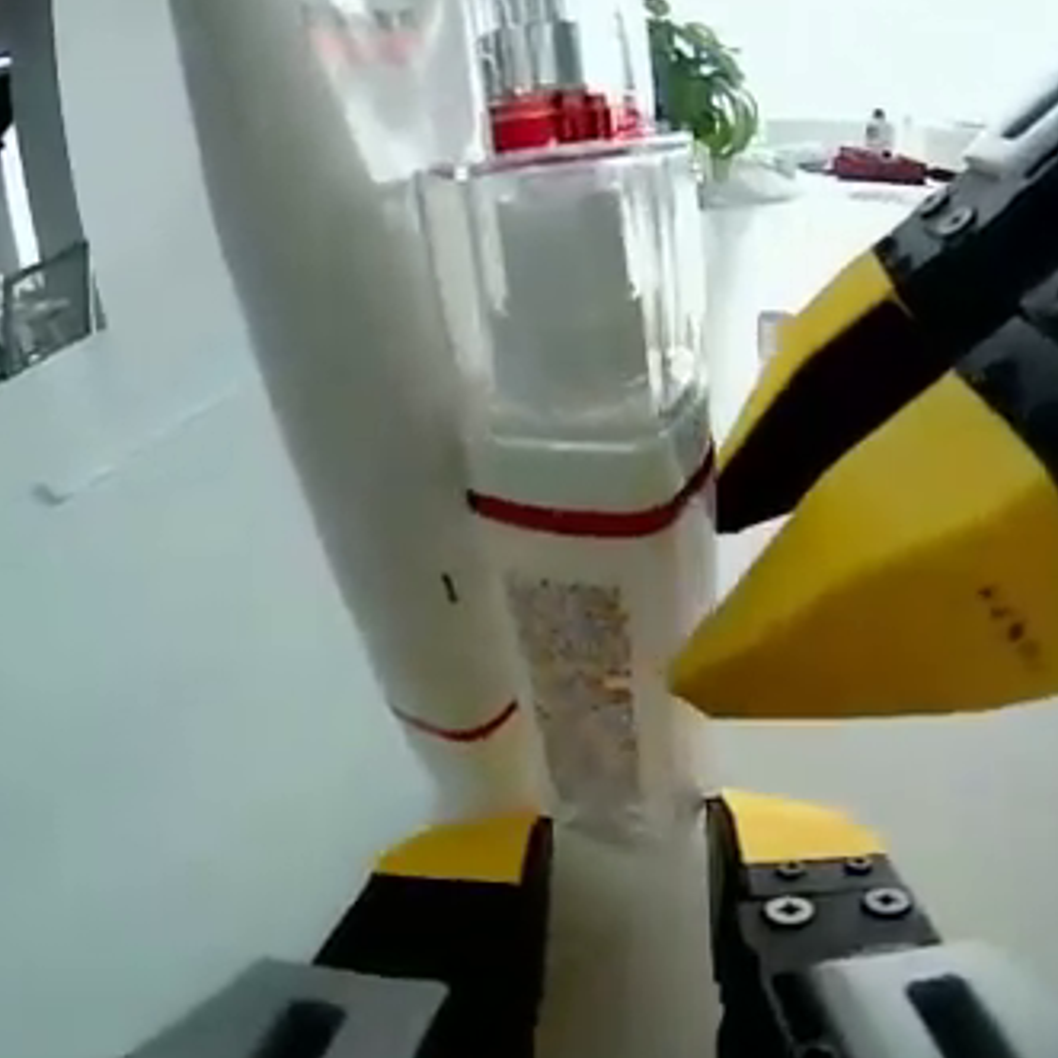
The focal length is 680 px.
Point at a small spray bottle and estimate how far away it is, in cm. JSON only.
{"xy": [567, 234], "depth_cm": 6.1}
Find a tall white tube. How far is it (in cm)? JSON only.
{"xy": [311, 30], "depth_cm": 5.7}
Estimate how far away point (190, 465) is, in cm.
30.0
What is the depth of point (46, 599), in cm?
20.8
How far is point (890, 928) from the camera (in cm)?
6.5
